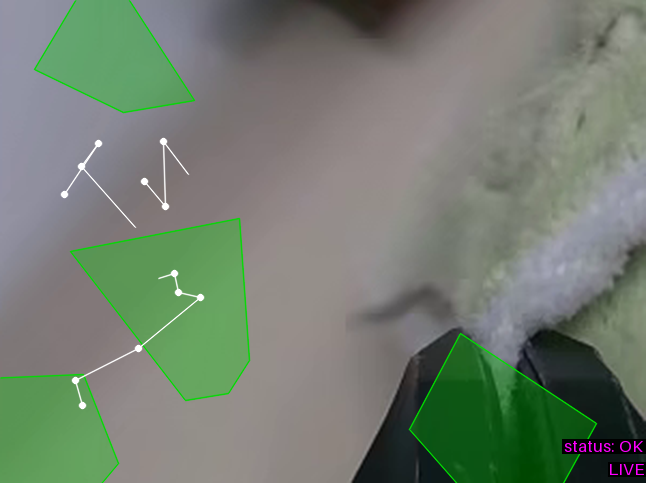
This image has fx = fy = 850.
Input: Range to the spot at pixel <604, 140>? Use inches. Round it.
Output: 4 inches
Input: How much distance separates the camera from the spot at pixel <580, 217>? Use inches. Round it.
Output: 4 inches
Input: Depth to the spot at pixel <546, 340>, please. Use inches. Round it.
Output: 3 inches
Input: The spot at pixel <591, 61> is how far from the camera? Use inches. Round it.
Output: 4 inches
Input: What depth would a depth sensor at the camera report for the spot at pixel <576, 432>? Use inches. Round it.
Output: 3 inches
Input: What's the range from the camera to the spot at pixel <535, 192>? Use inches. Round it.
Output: 4 inches
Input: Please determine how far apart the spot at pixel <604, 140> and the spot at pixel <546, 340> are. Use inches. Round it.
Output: 1 inch
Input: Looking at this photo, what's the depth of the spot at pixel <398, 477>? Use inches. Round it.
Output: 3 inches
